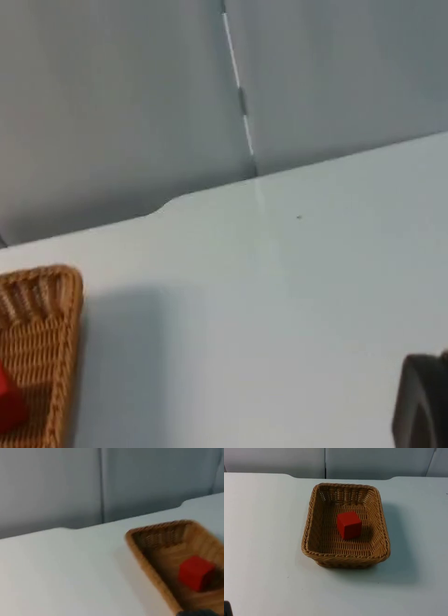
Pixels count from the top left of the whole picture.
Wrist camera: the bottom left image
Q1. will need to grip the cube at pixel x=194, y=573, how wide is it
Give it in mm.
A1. Around 69 millimetres, I'd say.

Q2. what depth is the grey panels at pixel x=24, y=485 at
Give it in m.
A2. About 0.774 metres.

